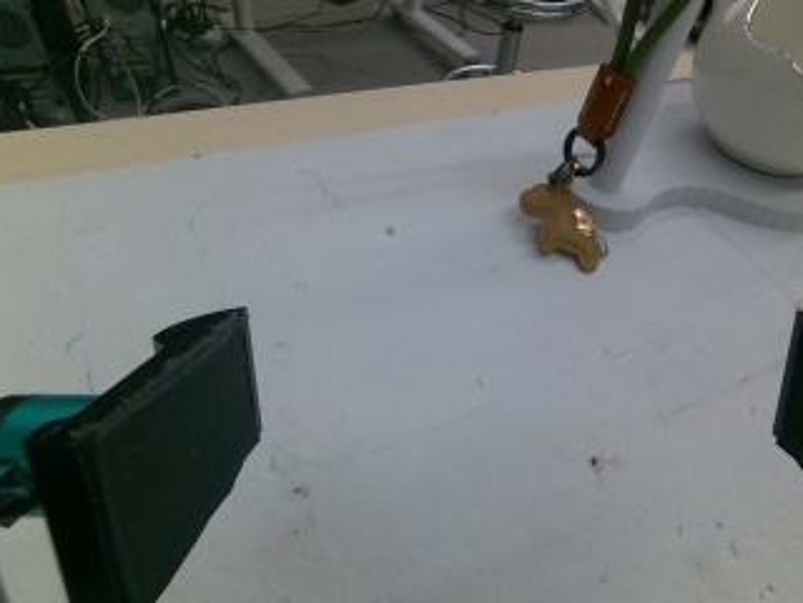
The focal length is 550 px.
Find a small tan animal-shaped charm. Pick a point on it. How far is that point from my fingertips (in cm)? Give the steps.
Where the fingertips would meet: at (508, 337), depth ≈ 11.4 cm
Small tan animal-shaped charm: at (548, 204), depth ≈ 30.2 cm
Ahead = object depth − fingertip depth = 30.2 − 11.4 = 18.8 cm
Right of the fingertips ≈ 3.8 cm
Down from the fingertips ≈ -6.1 cm
Straight-line distance = √(ahead² + right² + down²) = √(18.8² + 3.8² + (-6.1)²) = 20.1 cm
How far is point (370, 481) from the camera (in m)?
0.203
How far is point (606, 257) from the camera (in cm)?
30.4
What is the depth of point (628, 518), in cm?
20.7
